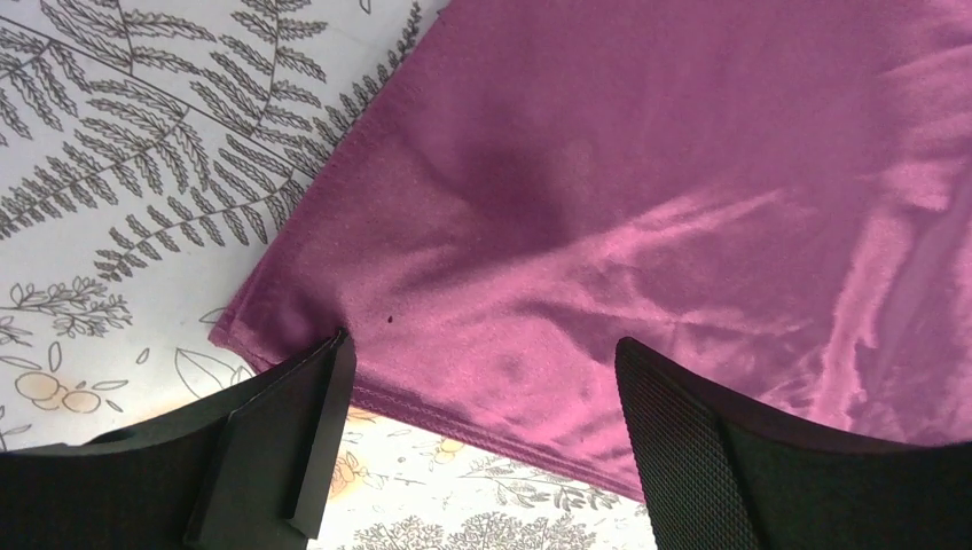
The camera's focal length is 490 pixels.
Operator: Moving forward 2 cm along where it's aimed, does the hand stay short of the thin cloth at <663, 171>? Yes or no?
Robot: Yes
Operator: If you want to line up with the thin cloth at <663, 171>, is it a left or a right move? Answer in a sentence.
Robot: Compared with the jaws, the thin cloth at <663, 171> is off to the right.
